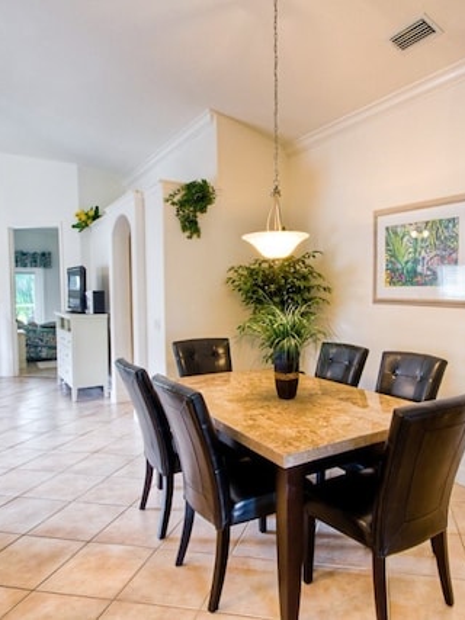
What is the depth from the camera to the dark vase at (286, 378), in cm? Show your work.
Opposite edges: (285, 350), (288, 400)
Physical span across the line of sight ~ 27.9 cm
Span in the image = sqrt((288 - 285)**2 + (400 - 350)**2) = 50 px
Focal length ~ 430 px
Depth = focal length * physical span / span in the image = 430 * 27.9 / 50 = 239.9 cm
